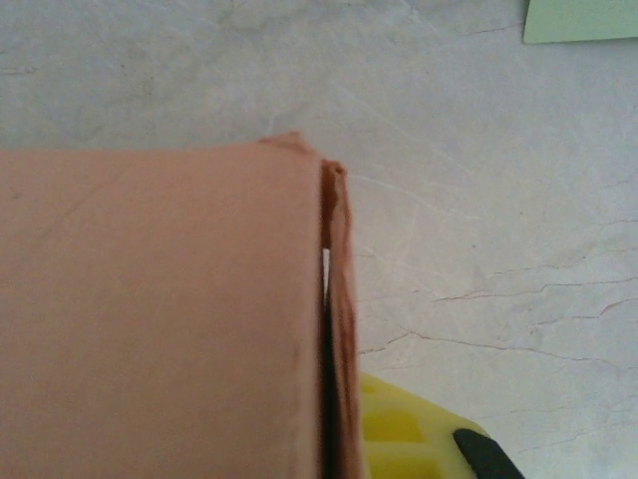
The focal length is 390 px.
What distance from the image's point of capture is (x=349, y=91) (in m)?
0.13

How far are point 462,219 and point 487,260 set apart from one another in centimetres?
2.2

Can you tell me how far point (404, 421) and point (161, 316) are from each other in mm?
56

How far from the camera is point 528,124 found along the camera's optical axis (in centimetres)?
14.6

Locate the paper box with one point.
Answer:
[338, 329]

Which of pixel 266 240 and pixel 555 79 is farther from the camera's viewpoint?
pixel 555 79

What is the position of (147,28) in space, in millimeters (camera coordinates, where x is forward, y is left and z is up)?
(116, 50, 64)

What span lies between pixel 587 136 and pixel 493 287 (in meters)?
0.07

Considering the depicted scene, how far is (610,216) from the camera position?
16.2 centimetres

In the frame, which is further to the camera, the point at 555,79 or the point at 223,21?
the point at 555,79

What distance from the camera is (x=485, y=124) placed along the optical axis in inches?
5.62

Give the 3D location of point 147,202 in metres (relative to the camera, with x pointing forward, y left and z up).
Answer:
(0.113, 0.048, 0.011)

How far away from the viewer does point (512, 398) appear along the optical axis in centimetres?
17.4

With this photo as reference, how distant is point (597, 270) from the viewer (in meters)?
0.17

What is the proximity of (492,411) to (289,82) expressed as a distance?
0.532 ft

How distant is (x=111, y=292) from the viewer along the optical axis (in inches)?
3.62

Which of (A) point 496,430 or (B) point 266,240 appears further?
(A) point 496,430

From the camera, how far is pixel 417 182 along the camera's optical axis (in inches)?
5.62
